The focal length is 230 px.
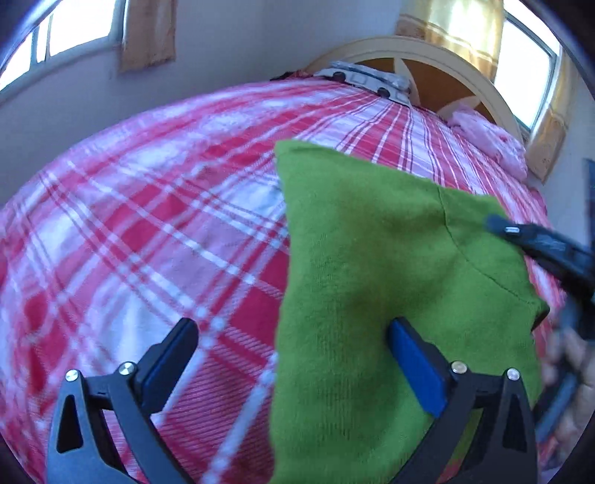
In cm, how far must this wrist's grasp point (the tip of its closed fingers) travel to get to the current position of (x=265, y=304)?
2.1

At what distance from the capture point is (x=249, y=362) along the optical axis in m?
0.117

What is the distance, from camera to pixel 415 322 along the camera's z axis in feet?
0.364

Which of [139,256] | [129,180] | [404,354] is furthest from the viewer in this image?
[129,180]

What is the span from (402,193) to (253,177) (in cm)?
15.3

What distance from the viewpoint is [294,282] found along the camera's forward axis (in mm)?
115

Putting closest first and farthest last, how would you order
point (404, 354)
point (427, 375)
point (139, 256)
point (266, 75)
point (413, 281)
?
point (427, 375)
point (404, 354)
point (413, 281)
point (139, 256)
point (266, 75)

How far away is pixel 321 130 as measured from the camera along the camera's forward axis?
1.184ft

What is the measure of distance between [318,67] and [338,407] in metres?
1.870

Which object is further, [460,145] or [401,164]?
[460,145]

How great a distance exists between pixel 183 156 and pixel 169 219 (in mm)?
122

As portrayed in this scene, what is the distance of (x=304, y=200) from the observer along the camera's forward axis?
0.486ft

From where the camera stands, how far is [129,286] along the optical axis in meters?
0.131

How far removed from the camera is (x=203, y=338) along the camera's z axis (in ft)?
0.399

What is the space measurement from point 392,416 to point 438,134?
0.948 meters

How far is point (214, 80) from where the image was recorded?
1.160m

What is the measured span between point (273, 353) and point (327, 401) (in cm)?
5.1

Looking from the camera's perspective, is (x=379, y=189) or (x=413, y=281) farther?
(x=379, y=189)

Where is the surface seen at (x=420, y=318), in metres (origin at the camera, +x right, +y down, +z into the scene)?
(0.075, 0.037, 0.113)

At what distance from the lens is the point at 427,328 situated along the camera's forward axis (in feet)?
0.356

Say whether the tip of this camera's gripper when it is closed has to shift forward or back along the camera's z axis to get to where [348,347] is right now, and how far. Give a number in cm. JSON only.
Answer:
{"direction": "back", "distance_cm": 3.7}

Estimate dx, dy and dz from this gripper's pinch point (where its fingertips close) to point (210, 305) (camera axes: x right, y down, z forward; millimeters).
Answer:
(-51, -2, 6)

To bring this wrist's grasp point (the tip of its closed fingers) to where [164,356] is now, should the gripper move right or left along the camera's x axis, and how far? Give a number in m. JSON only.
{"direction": "left", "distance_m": 0.050}

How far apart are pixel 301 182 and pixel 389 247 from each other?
3.11 inches

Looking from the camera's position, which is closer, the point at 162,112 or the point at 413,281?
the point at 413,281

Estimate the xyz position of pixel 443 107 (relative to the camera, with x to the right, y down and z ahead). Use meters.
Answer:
(1.072, -1.026, 1.079)

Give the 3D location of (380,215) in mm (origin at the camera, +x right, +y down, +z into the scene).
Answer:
(62, -26, 146)
